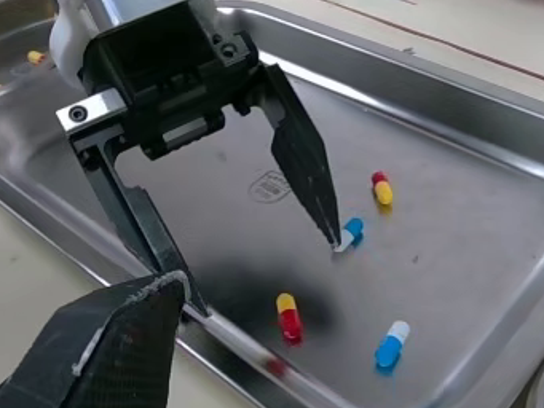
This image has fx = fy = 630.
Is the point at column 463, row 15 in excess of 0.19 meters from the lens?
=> Yes
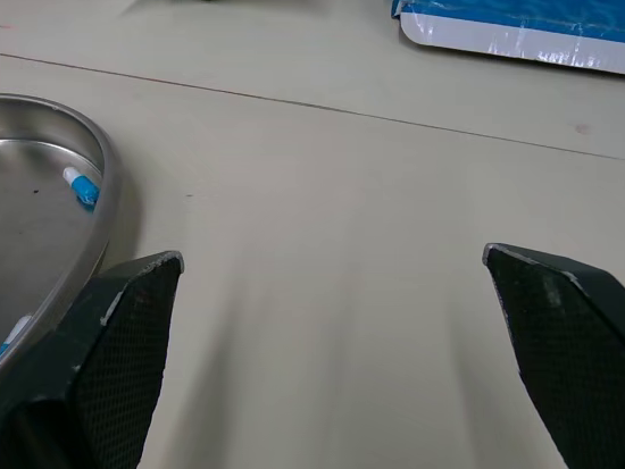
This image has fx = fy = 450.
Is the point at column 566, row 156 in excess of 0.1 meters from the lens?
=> Yes
